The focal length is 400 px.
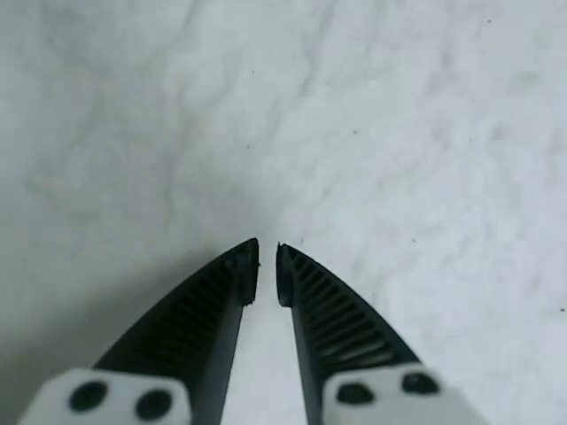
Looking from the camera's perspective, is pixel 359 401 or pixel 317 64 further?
pixel 317 64

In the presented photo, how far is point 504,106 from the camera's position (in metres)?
0.157

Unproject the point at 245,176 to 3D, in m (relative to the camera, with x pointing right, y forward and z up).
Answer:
(-0.016, 0.139, 0.013)

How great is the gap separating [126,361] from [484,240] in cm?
12.9

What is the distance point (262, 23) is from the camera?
14.3cm

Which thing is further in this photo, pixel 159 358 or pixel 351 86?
pixel 351 86

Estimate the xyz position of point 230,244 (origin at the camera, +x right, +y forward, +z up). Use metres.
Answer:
(-0.021, 0.137, -0.011)

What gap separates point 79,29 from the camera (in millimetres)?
133

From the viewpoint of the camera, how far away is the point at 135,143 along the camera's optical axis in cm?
13.4

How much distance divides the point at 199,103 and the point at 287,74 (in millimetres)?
33

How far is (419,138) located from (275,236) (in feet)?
0.215

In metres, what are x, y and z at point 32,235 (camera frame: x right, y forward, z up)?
(-0.083, 0.128, -0.007)

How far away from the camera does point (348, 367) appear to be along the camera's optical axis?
0.282ft

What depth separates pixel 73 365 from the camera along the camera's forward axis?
0.128m

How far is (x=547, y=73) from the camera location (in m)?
0.161

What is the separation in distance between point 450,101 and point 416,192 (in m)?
0.038

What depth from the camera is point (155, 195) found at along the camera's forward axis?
0.134 metres

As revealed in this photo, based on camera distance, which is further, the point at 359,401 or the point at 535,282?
the point at 535,282

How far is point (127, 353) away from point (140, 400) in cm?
1.9

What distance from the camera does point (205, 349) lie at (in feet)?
0.299

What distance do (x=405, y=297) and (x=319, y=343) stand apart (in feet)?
0.207
